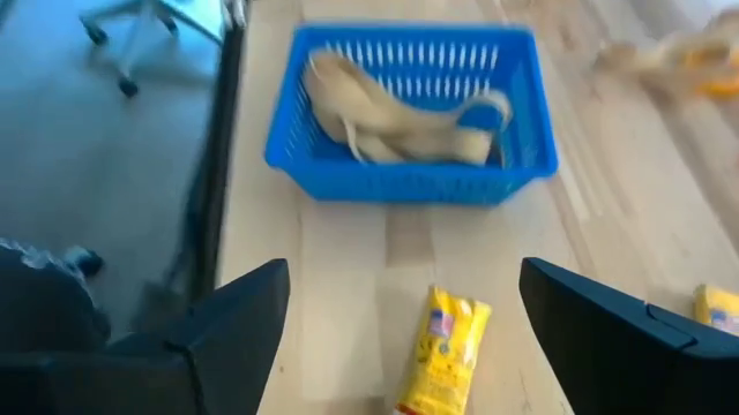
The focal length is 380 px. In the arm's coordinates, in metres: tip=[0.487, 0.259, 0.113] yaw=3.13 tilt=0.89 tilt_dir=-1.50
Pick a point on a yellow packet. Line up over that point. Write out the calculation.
Yellow packet: at (445, 352)
Where the gripper would land: (417, 335)
Gap right in the image ≈ 0.013 m
Gap up in the image ≈ -0.008 m
Image right, in the arm's axes = (cos(yaw), sin(yaw)) = (cos(3.13), sin(3.13)) = (-1.000, 0.012)
Image up, in the arm's axes = (-sin(yaw), cos(yaw)) = (-0.012, -1.000)
Move = gap right * image right + gap up * image up = 0.013 * (-1.000, 0.012) + (-0.008) * (-0.012, -1.000) = (-0.013, 0.008) m
Goal = tip + move = (0.487, 0.259) + (-0.013, 0.008) = (0.474, 0.267) m
Distance to move = sqrt((-0.013)^2 + 0.008^2) = 0.015 m
Lined up before moving (within 0.02 m)? 0.015 < 0.02, so yes
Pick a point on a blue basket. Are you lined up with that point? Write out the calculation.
Blue basket: at (404, 173)
Where the gripper would land: (417, 335)
Gap right in the image ≈ -0.002 m
Gap up in the image ≈ 0.074 m
Image right, in the arm's axes = (cos(yaw), sin(yaw)) = (cos(3.13), sin(3.13)) = (-1.000, 0.012)
Image up, in the arm's axes = (-sin(yaw), cos(yaw)) = (-0.012, -1.000)
Move = gap right * image right + gap up * image up = -0.002 * (-1.000, 0.012) + 0.074 * (-0.012, -1.000) = (0.001, -0.074) m
Goal = tip + move = (0.487, 0.259) + (0.001, -0.074) = (0.488, 0.185) m
Distance to move = sqrt(0.001^2 + (-0.074)^2) = 0.074 m
Lined up (within 0.02 m)? 0.074 >= 0.02, so no
